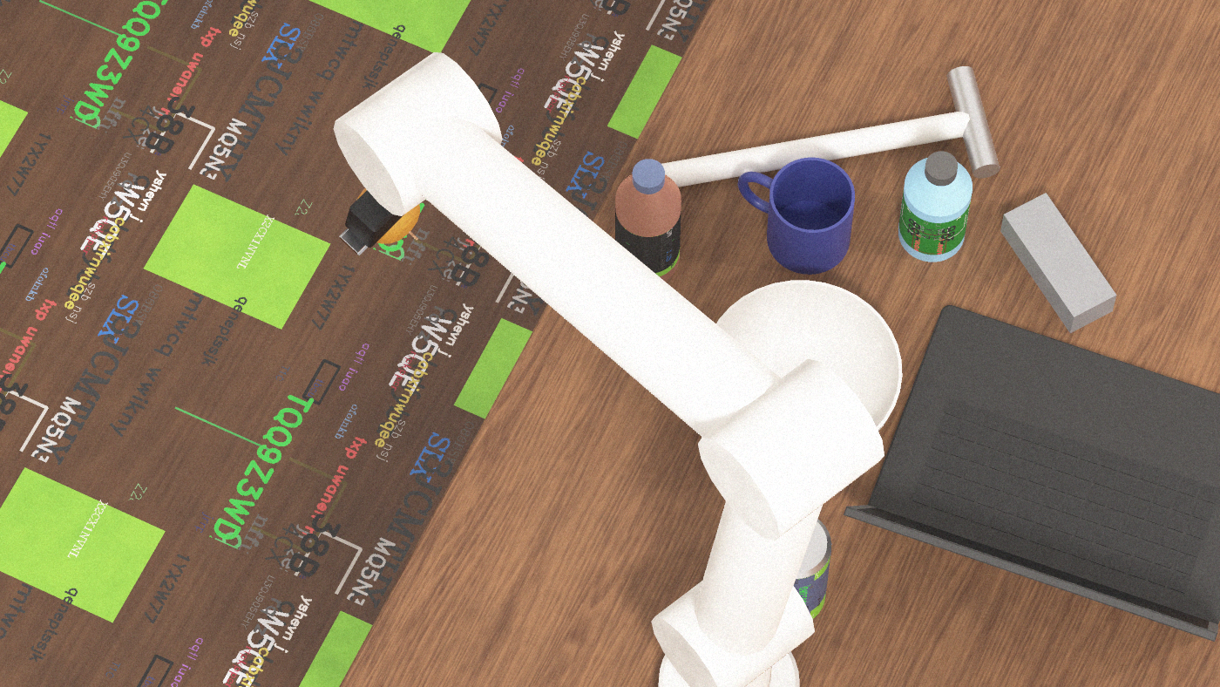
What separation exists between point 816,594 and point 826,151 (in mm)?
478

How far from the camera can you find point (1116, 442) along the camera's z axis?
12.318ft

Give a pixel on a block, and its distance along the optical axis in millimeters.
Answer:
(1058, 262), 3811 millimeters

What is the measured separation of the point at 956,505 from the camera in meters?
3.726

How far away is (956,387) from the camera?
377.9 cm

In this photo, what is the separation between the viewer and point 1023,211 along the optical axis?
383.5cm

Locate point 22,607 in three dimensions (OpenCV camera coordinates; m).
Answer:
(-0.632, 0.284, 4.348)

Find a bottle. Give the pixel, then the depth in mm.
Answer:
(935, 207), 3762 mm

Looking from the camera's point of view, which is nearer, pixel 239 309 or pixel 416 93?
pixel 416 93

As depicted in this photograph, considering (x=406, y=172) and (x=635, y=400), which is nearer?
(x=406, y=172)

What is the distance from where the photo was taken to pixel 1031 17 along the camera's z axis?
13.017ft

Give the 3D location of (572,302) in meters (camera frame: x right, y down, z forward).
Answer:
(-0.029, -0.033, 3.202)

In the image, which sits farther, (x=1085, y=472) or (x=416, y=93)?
(x=1085, y=472)

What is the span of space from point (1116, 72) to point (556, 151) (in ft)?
2.807

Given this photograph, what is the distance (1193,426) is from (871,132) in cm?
42.2

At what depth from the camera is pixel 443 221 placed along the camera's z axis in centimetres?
455.1

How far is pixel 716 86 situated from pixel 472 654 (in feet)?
2.081

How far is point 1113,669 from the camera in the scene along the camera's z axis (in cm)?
366.9

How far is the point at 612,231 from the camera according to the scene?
386.5 centimetres
